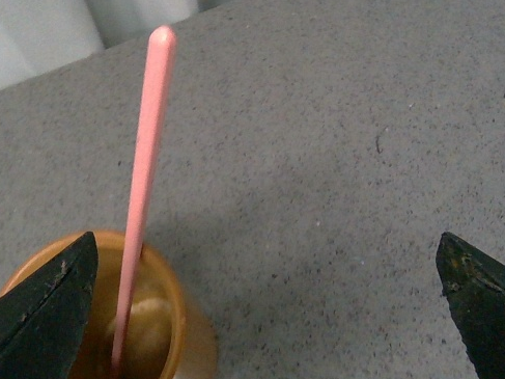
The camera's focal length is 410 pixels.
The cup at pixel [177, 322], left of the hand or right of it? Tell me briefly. Should be left.
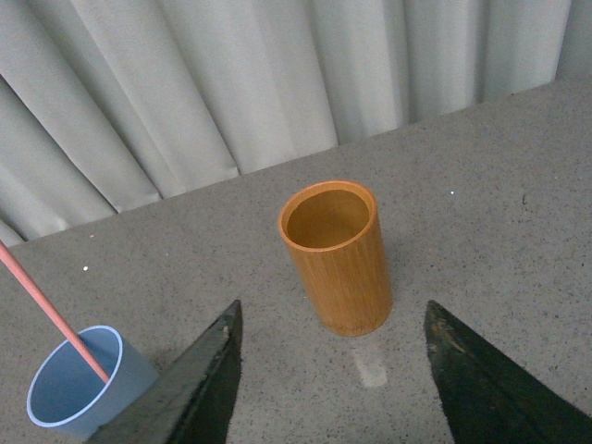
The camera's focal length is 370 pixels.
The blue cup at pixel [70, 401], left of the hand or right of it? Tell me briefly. Should be left.
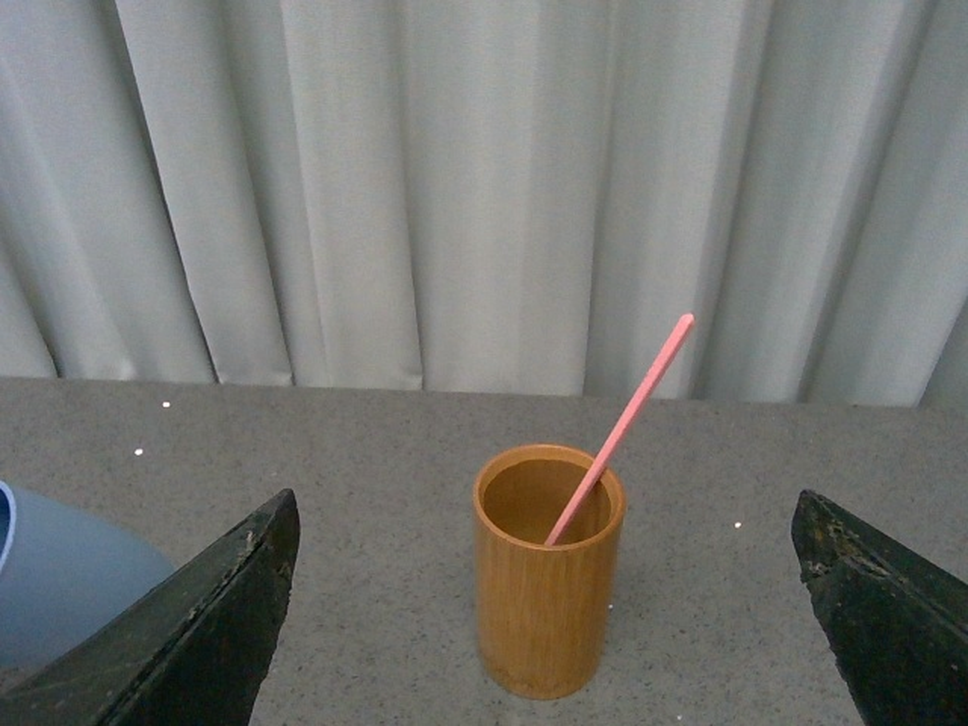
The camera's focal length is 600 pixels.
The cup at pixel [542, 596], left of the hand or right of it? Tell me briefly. Should be right.
